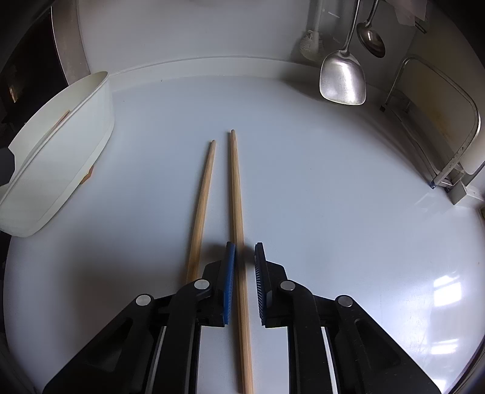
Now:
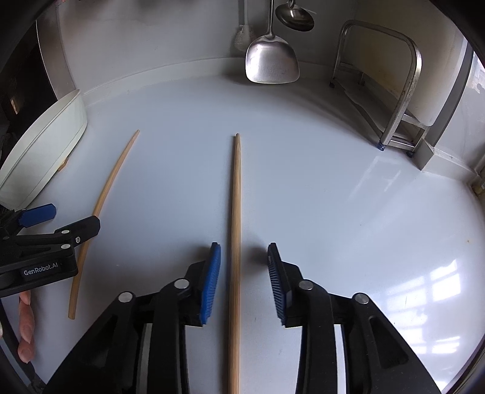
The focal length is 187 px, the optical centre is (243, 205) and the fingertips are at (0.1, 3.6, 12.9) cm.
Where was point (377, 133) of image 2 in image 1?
[431, 173]
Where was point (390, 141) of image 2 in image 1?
[440, 182]
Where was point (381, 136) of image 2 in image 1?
[434, 177]
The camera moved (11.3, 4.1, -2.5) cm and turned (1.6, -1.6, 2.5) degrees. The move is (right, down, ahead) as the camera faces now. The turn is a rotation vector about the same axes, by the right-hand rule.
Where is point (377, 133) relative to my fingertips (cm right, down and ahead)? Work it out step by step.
In image 1: (431, 173)
Lens distortion: too large to triangulate
Estimated depth ~ 19.2 cm
Right of the camera ~ 18.3 cm
Down from the camera ~ -9.9 cm
Offset = (right, down, depth) - fingertips = (18.3, -9.9, 19.2) - (0.1, 3.6, 12.9) = (18.2, -13.5, 6.3) cm
Between the fingers? no
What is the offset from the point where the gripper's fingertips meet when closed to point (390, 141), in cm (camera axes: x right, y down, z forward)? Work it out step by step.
In image 1: (440, 182)
Lens distortion: too large to triangulate
Estimated depth ~ 17.9 cm
Right of the camera ~ 19.5 cm
Down from the camera ~ -8.5 cm
Offset = (right, down, depth) - fingertips = (19.5, -8.5, 17.9) - (0.1, 3.6, 12.9) = (19.4, -12.1, 5.0) cm
Between the fingers? no
